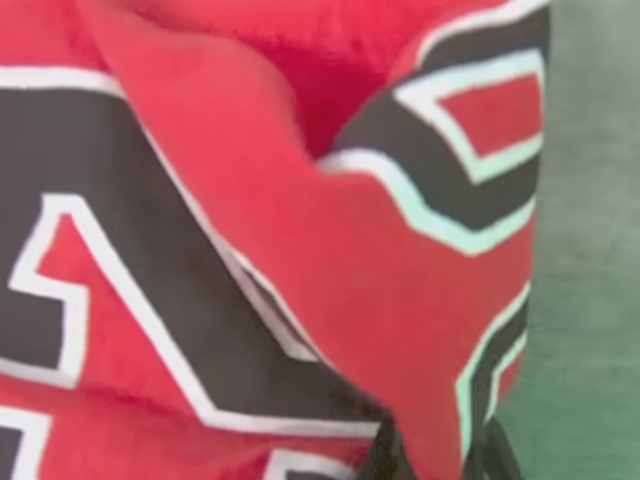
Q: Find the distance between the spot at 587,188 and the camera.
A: 10.9 centimeters
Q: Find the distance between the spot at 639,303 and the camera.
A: 10.2 centimeters
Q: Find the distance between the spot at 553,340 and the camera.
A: 10.6 centimeters
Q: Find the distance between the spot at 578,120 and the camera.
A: 11.2 centimeters
